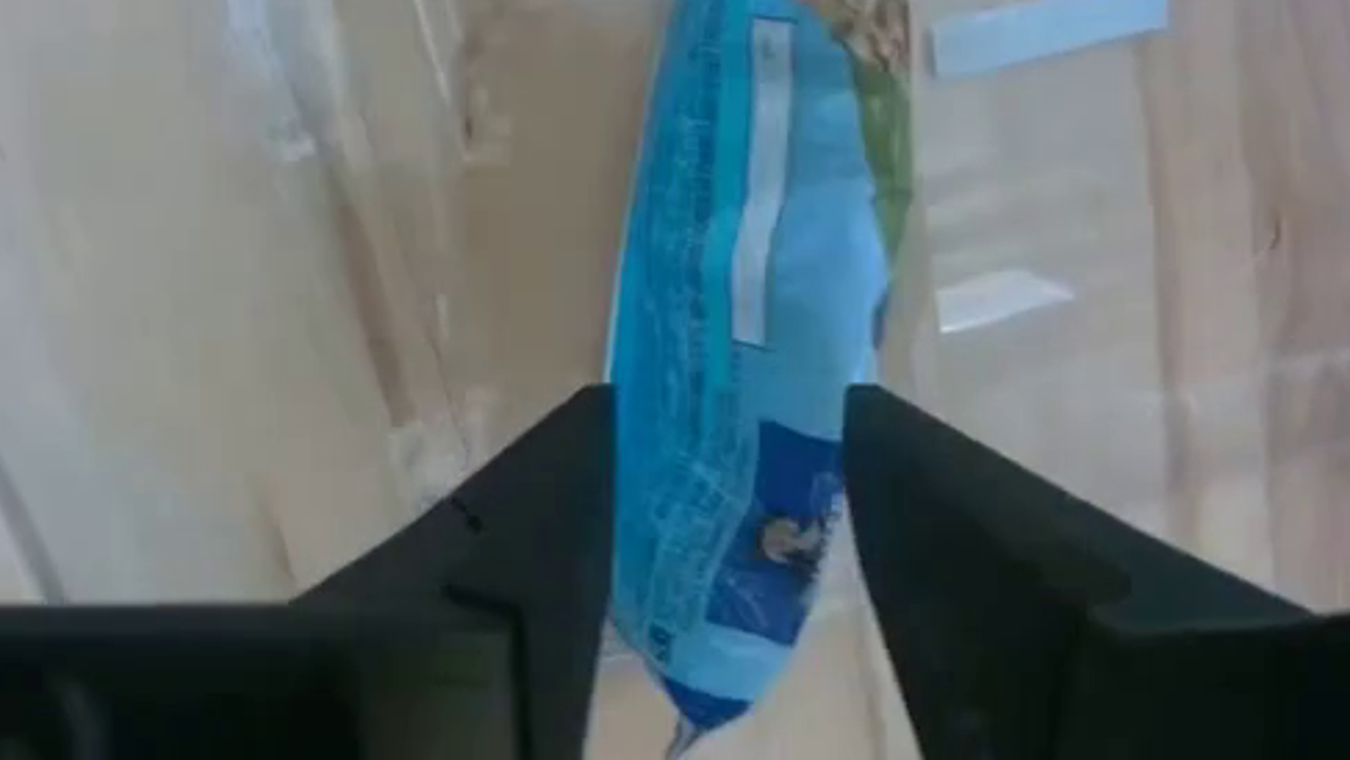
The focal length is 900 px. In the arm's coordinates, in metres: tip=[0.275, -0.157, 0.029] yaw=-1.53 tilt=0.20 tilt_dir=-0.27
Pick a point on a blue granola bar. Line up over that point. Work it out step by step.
Blue granola bar: at (744, 203)
Spot straight below the gripper: (720, 393)
Gap right in the picture ≈ 0.002 m
Gap up in the picture ≈ 0.025 m
Picture right, in the arm's axes = (cos(yaw), sin(yaw)) = (cos(-1.53), sin(-1.53)) = (0.041, -0.999)
Picture up, in the arm's axes = (-sin(yaw), cos(yaw)) = (0.999, 0.041)
Move = gap right × picture right + gap up × picture up = 0.002 × (0.041, -0.999) + 0.025 × (0.999, 0.041) = (0.025, -0.001) m
Goal = tip + move = (0.275, -0.157) + (0.025, -0.001) = (0.300, -0.158) m
Length of the move = √(0.025² + (-0.001)²) = 0.025 m
Lined up before moving (within 0.02 m)? 0.025 ≥ 0.02, so no
